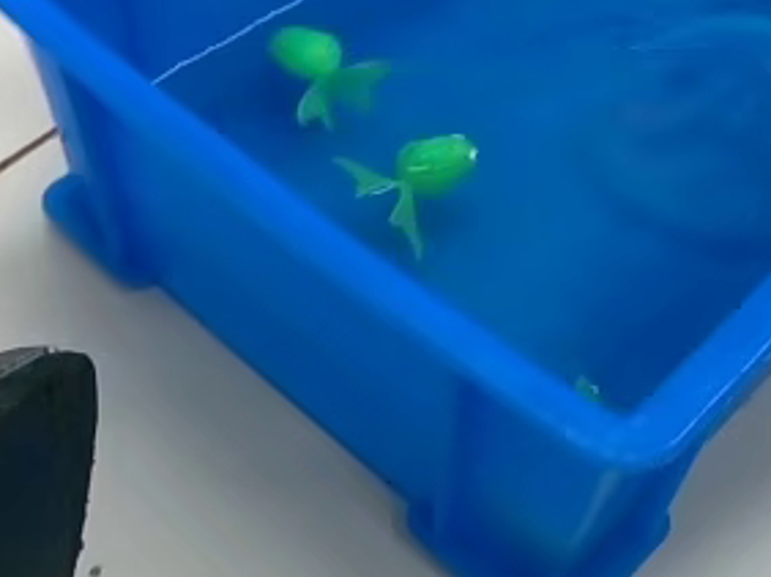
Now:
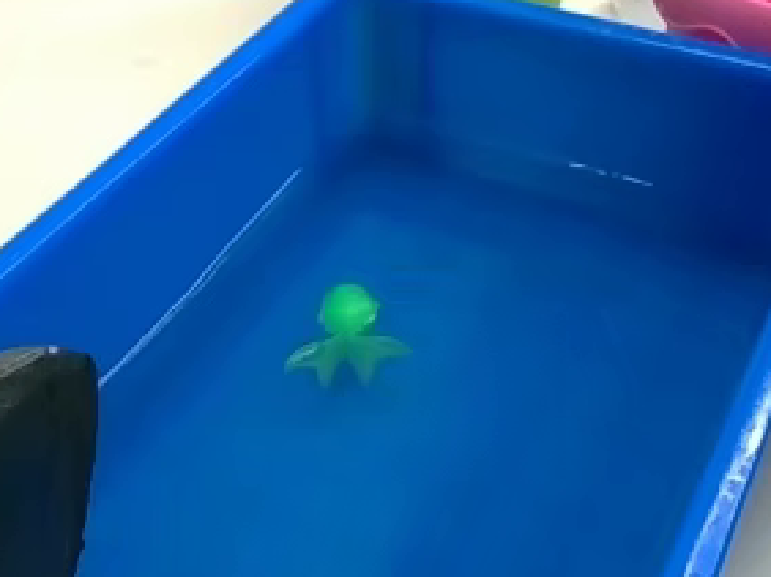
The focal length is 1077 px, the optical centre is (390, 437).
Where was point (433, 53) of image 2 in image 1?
out of view
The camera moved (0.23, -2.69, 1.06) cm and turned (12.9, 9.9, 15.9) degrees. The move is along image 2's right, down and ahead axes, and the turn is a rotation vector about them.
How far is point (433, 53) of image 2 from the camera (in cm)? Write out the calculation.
In image 1: out of view, so can't triangulate
Depth by eye ≈ 36.4 cm
